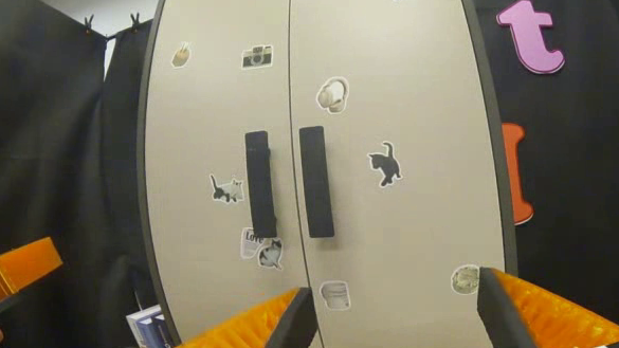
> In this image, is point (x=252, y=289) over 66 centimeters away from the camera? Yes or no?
No.
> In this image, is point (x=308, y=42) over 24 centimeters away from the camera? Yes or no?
Yes.
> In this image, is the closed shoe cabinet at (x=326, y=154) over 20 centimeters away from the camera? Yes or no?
Yes.
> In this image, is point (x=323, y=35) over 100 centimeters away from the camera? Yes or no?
No.
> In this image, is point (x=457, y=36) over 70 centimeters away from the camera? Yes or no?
No.
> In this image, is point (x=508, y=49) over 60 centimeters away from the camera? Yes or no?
Yes.
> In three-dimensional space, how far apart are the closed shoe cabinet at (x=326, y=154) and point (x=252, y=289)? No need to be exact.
24 centimeters.
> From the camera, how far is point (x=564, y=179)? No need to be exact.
68 centimeters.
